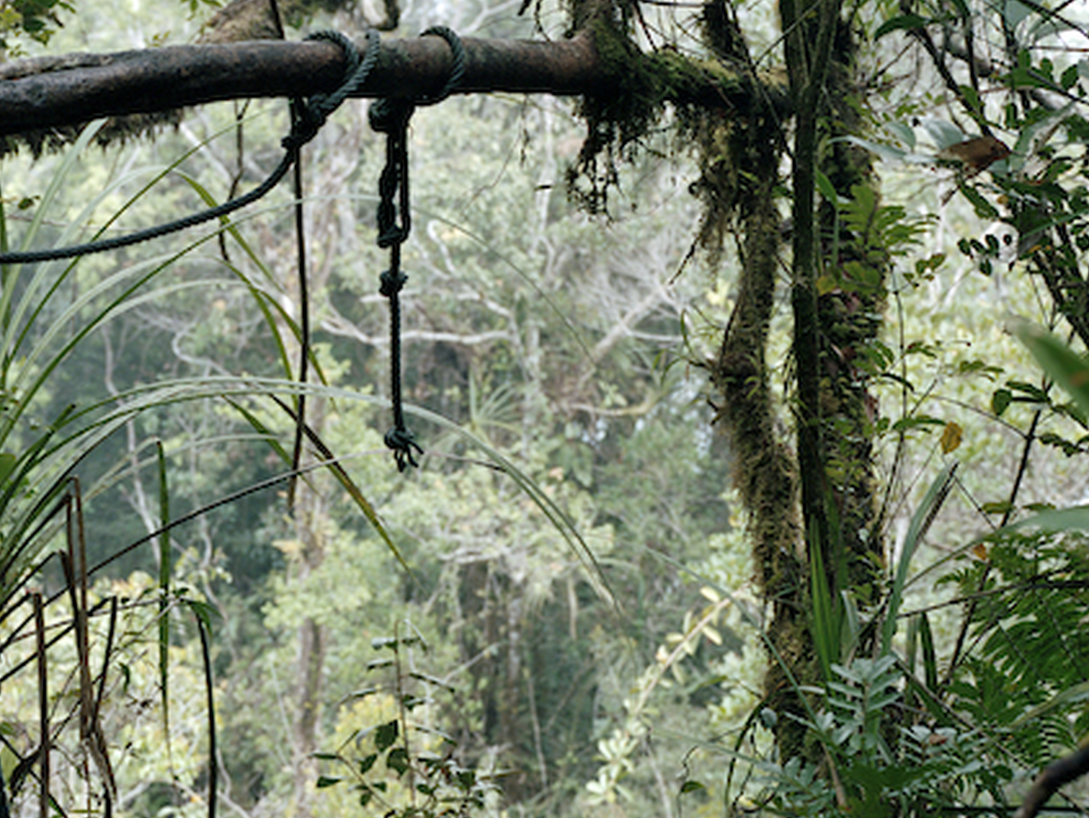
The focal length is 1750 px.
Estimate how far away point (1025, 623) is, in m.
2.013
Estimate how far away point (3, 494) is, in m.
2.886
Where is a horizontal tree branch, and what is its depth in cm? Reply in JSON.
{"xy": [158, 89], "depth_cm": 218.9}
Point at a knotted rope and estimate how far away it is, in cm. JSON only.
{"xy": [403, 228], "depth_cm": 267.0}
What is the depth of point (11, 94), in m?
2.099
